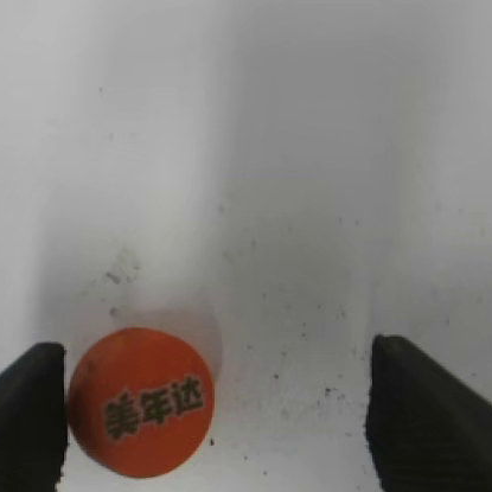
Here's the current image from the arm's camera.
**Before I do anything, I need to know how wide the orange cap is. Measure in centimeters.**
3.0

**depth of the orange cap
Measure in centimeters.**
11.7

